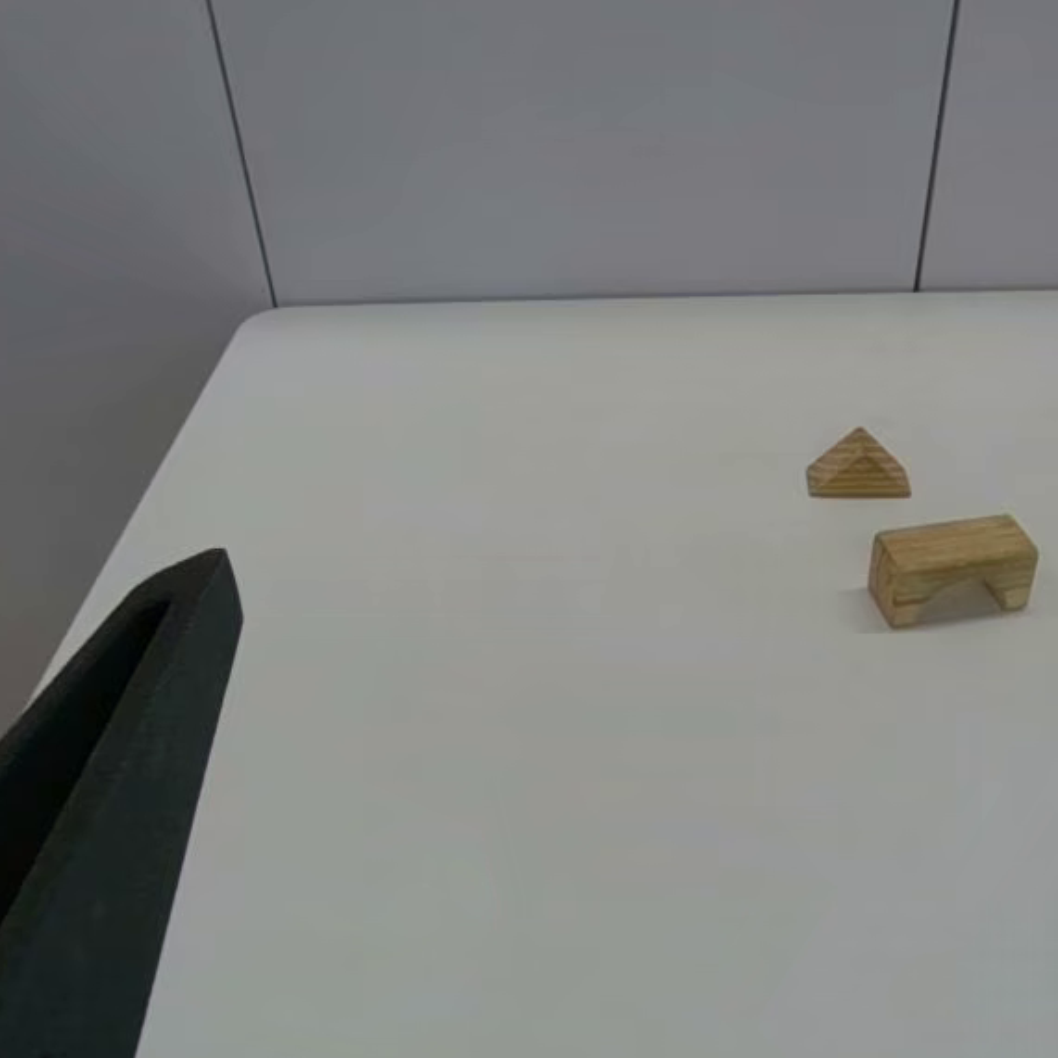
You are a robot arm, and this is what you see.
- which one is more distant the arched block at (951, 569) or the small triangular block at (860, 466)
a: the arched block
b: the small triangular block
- b: the small triangular block
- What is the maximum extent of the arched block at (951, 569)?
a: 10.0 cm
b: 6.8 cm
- b: 6.8 cm
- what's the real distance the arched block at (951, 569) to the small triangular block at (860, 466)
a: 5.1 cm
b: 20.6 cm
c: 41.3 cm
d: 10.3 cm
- d: 10.3 cm
